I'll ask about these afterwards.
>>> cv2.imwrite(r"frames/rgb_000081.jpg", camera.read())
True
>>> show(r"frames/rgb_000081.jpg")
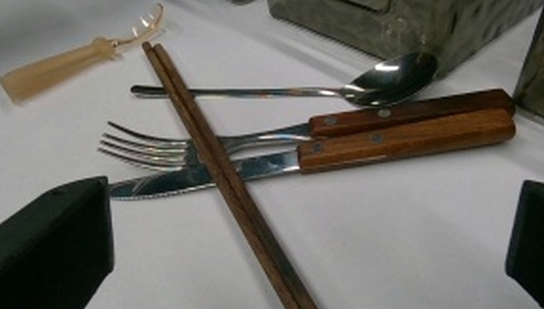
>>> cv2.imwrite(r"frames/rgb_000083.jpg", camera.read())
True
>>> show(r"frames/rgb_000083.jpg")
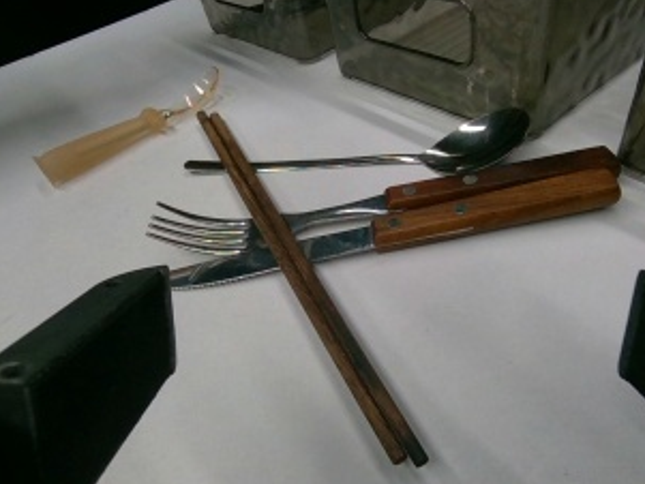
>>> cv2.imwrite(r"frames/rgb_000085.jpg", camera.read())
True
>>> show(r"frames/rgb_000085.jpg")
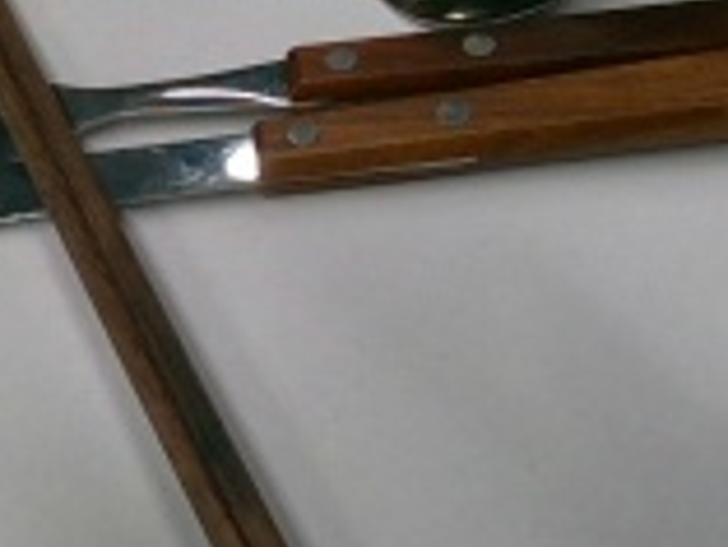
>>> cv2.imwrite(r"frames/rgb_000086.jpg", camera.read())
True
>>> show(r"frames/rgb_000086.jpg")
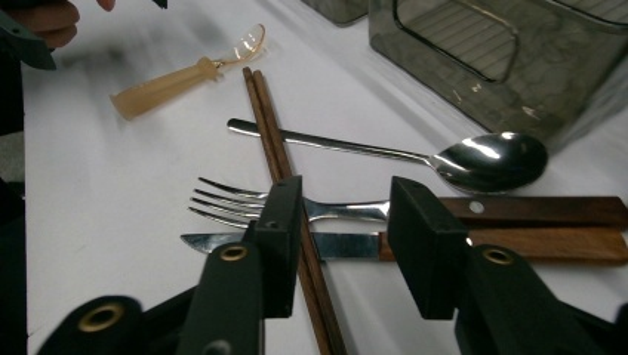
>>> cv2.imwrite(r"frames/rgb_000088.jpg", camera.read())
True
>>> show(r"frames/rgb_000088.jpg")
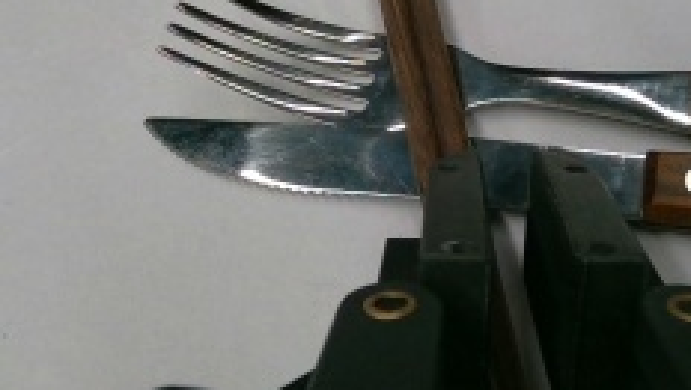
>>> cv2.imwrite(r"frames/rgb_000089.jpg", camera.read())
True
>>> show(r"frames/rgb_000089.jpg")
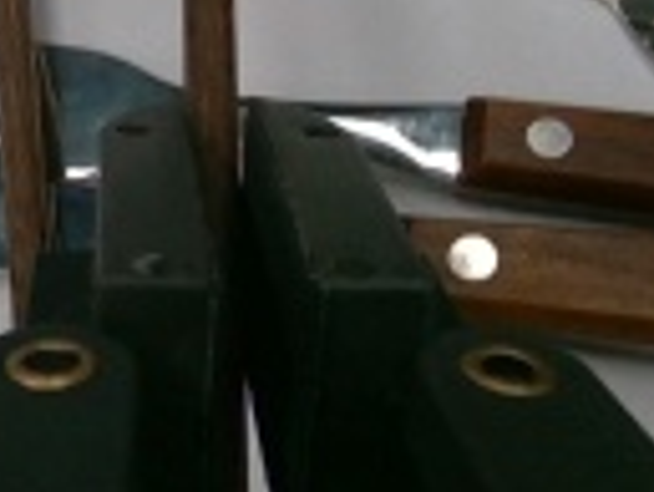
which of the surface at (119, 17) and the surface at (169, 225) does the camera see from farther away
surface at (119, 17)

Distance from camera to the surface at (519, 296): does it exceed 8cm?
yes

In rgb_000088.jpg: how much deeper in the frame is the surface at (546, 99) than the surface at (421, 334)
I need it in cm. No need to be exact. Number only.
6

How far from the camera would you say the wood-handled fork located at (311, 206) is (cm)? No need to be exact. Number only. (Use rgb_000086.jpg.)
17

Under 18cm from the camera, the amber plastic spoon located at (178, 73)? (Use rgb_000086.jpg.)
no

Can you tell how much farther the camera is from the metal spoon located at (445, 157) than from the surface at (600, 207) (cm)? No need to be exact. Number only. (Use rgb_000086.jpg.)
4

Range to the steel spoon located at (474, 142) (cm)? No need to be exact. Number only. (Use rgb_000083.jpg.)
21

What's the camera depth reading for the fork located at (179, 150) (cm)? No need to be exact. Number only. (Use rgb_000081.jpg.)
22

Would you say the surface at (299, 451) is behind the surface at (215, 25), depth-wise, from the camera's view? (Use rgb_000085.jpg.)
no

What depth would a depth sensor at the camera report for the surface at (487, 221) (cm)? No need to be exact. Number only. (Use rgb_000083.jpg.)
18

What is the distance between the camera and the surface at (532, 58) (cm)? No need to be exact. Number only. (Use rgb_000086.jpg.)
14

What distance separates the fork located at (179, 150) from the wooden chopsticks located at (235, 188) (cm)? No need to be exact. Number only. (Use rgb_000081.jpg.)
5

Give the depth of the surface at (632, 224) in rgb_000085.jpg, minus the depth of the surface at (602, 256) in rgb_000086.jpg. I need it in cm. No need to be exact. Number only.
6

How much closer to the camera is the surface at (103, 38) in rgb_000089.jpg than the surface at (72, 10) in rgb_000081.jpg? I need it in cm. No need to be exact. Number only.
22

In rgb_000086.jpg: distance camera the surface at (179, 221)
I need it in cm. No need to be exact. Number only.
18

